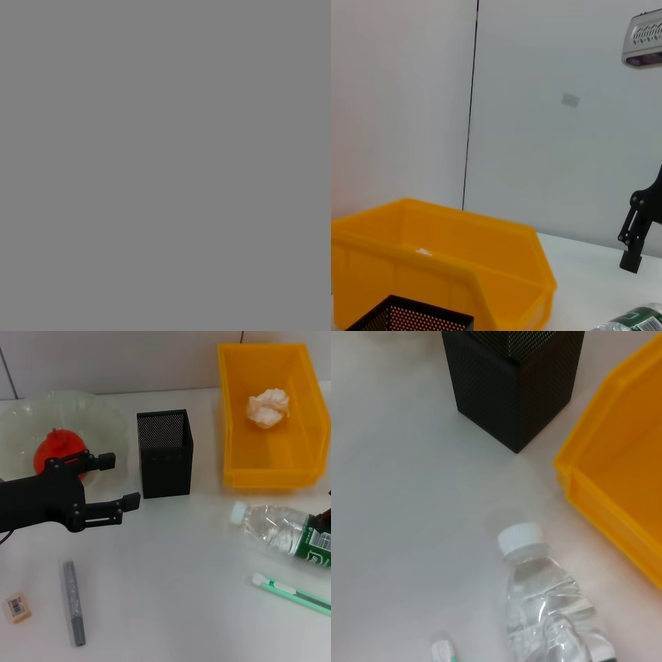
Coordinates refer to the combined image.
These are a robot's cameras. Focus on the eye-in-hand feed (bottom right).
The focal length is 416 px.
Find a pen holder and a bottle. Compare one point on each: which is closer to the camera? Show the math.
Pen holder: pixel (514, 380), depth ≈ 26.3 cm
Bottle: pixel (545, 607), depth ≈ 29.9 cm
Depths: 26.3 < 29.9
Closer to the camera: pen holder
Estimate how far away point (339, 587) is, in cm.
32.4
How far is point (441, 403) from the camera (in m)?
0.379
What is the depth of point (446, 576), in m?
0.317
